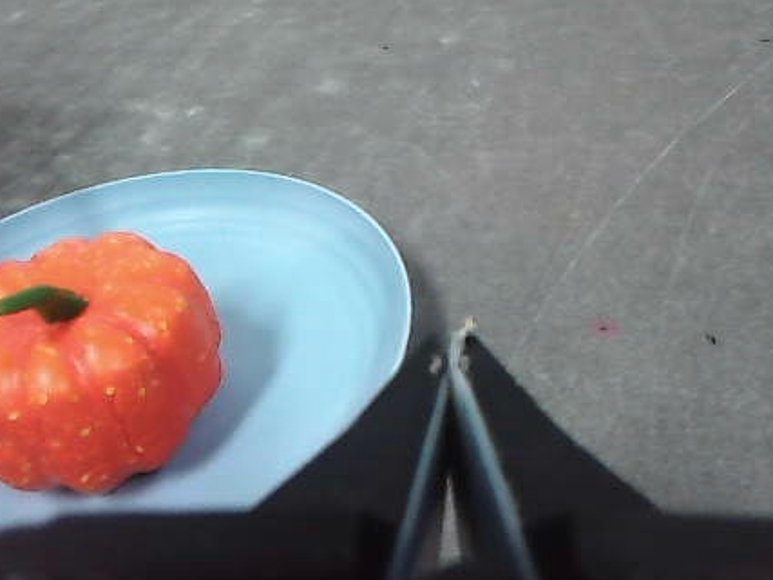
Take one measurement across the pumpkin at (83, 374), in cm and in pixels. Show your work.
Actual span ≈ 7.7 cm
Edges: (38, 252), (123, 479)
Span in the image = sqrt((123 - 38)^2 + (479 - 252)^2) = 242 px
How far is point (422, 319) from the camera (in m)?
0.306
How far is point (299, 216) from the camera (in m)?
0.341
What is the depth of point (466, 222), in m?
0.353
